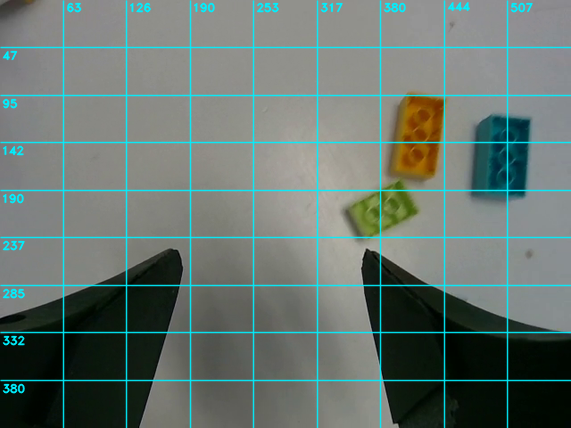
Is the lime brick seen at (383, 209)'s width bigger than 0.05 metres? nope
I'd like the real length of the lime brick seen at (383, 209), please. That's around 0.048 metres.
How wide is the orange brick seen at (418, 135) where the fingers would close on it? 0.035 metres
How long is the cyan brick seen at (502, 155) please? Approximately 0.065 metres.
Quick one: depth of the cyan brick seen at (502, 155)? About 0.275 metres from the camera.
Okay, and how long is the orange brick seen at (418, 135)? Somewhere around 0.065 metres.
